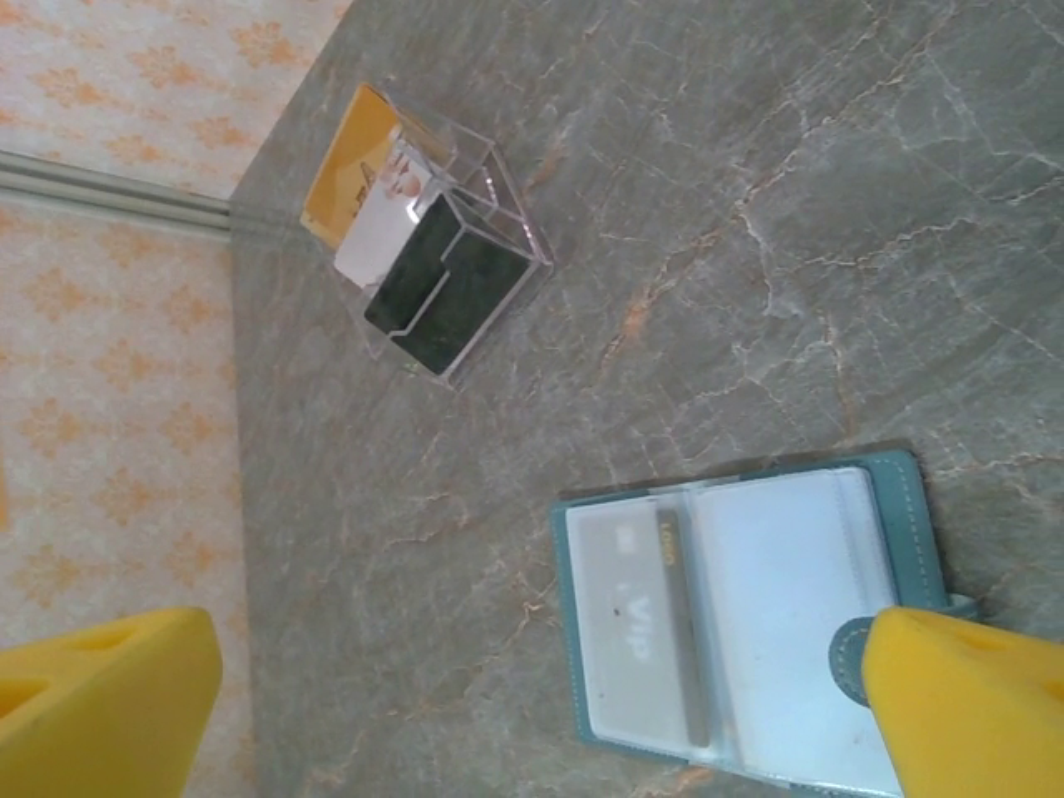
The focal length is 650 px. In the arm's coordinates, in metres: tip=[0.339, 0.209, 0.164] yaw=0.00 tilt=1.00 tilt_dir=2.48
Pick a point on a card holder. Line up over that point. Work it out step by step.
Card holder: pixel (783, 617)
Spot straight below the gripper: (927, 545)
Offset right in the image ≈ -0.043 m
Offset up in the image ≈ -0.027 m
Image right, in the arm's axes = (cos(yaw), sin(yaw)) = (cos(0.00), sin(0.00)) = (1.000, 0.000)
Image up, in the arm's axes = (-sin(yaw), cos(yaw)) = (0.000, 1.000)
Move = offset right × image right + offset up × image up = -0.043 × (1.000, 0.000) + (-0.027) × (0.000, 1.000) = (-0.043, -0.027) m
New position = tip + move = (0.339, 0.209) + (-0.043, -0.027) = (0.296, 0.182) m
Length of the move = √((-0.043)² + (-0.027)²) = 0.051 m
Lined up to begin with (within 0.02 m)? 0.051 ≥ 0.02, so no
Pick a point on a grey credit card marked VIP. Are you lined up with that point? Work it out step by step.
Grey credit card marked VIP: pixel (640, 624)
Spot straight below the gripper: (927, 545)
Offset right in the image ≈ -0.104 m
Offset up in the image ≈ -0.041 m
Image right, in the arm's axes = (cos(yaw), sin(yaw)) = (cos(0.00), sin(0.00)) = (1.000, 0.000)
Image up, in the arm's axes = (-sin(yaw), cos(yaw)) = (0.000, 1.000)
Move = offset right × image right + offset up × image up = -0.104 × (1.000, 0.000) + (-0.041) × (0.000, 1.000) = (-0.104, -0.041) m
New position = tip + move = (0.339, 0.209) + (-0.104, -0.041) = (0.235, 0.168) m
Length of the move = √((-0.104)² + (-0.041)²) = 0.112 m
Lined up (within 0.02 m)? 0.112 ≥ 0.02, so no
